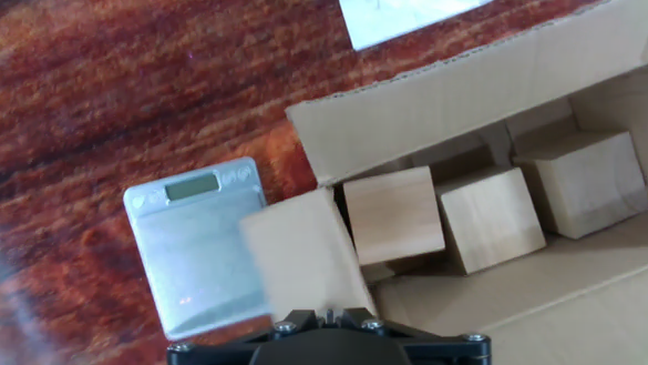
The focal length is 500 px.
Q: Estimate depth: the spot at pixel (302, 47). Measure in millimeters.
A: 403
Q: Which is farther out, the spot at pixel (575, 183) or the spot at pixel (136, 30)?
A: spot at pixel (136, 30)
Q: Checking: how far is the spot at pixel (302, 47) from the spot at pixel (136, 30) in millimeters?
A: 132
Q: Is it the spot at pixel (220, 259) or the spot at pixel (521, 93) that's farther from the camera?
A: spot at pixel (220, 259)
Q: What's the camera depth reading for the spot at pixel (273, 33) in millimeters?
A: 403
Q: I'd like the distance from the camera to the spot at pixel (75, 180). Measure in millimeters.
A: 409
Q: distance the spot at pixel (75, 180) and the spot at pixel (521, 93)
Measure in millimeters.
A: 341
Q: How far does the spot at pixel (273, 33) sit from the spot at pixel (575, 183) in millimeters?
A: 252
